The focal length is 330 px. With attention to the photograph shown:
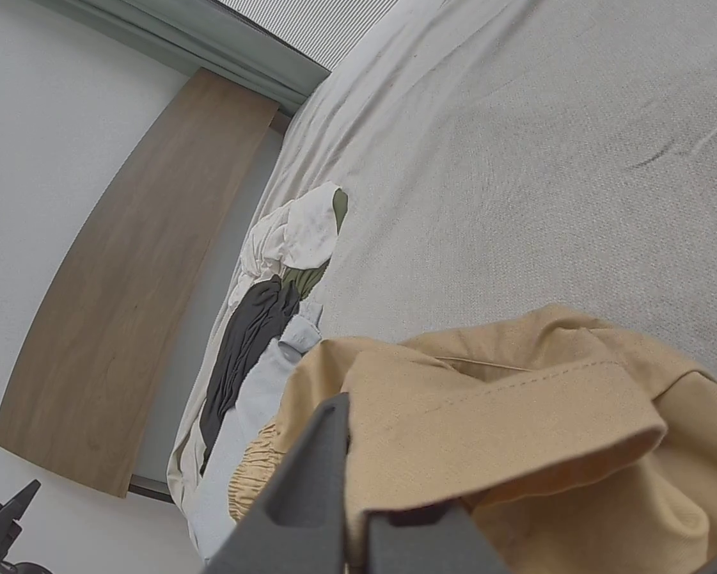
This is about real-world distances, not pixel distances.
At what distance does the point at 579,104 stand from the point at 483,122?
0.102 m

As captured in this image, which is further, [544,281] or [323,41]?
[323,41]

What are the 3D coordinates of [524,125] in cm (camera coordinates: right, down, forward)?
(14.0, -12.8, 23.6)

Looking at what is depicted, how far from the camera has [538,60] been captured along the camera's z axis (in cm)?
23.7

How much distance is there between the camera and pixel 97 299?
2.586 ft

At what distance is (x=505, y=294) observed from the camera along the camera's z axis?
215mm

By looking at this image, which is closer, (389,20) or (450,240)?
(450,240)

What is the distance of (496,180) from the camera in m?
0.249

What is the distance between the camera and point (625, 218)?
15.4cm

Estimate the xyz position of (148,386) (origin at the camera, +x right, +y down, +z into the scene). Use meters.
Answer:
(-0.569, 0.292, 0.817)

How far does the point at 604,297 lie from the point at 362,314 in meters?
0.235

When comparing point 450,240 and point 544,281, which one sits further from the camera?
point 450,240

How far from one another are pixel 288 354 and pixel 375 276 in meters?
0.164

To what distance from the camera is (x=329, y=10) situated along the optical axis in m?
0.946

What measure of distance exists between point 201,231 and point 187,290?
0.196 m

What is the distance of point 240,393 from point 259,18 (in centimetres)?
132.5

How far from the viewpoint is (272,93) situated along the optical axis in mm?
1203

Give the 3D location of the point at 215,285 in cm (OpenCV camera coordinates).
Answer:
(-45.5, 0.6, 101.8)

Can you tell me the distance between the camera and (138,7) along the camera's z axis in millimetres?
809

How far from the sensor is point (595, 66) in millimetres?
184

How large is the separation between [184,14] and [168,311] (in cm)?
105.1

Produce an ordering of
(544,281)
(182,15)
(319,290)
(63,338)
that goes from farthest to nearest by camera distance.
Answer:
1. (182,15)
2. (63,338)
3. (319,290)
4. (544,281)

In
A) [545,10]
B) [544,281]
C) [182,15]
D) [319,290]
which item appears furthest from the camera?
[182,15]
